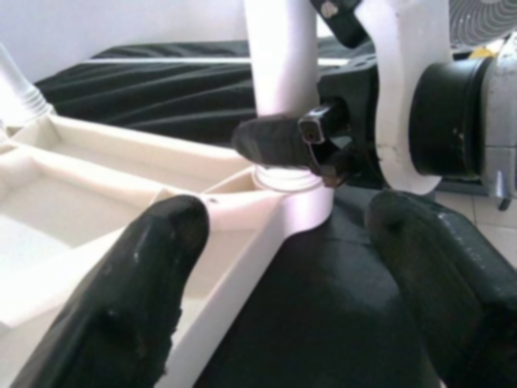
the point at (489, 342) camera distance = 57 mm
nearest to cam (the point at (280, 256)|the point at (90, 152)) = the point at (280, 256)
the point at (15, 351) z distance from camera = 168 mm
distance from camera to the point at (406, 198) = 86 mm
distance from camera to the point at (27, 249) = 225 mm
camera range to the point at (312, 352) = 168 mm
